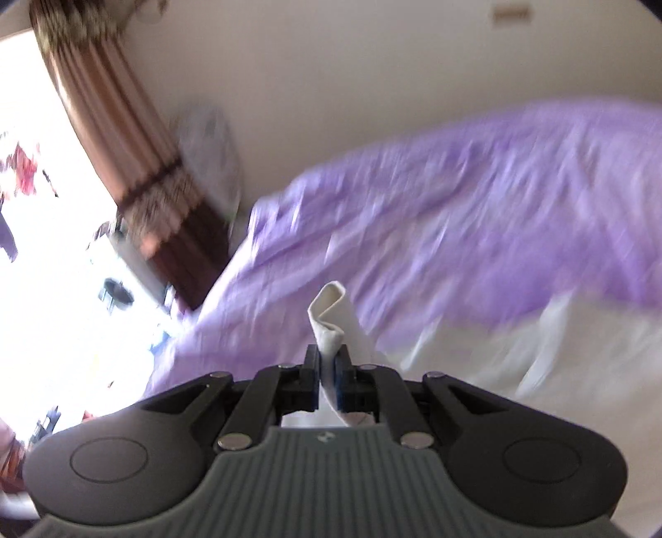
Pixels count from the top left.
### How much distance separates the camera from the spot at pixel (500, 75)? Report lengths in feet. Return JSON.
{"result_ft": 3.8}

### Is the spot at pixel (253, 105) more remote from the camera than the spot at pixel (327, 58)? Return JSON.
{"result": true}

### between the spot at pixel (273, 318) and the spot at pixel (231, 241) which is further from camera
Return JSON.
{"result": "spot at pixel (231, 241)"}

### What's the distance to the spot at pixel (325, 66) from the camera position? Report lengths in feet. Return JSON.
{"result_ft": 4.5}

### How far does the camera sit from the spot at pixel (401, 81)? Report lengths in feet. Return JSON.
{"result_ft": 4.4}

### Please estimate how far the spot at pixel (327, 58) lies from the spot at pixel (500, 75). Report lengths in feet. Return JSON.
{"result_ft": 3.0}

